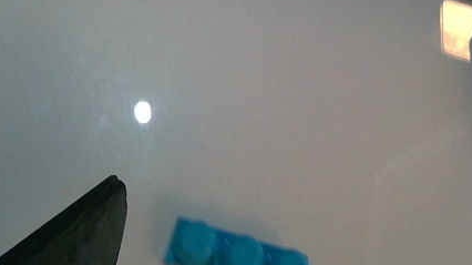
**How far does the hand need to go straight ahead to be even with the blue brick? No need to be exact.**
0.15 meters.

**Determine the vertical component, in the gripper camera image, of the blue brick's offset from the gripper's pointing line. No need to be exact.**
Down 0.19 meters.

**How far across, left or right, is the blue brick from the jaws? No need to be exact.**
Left 0.05 meters.

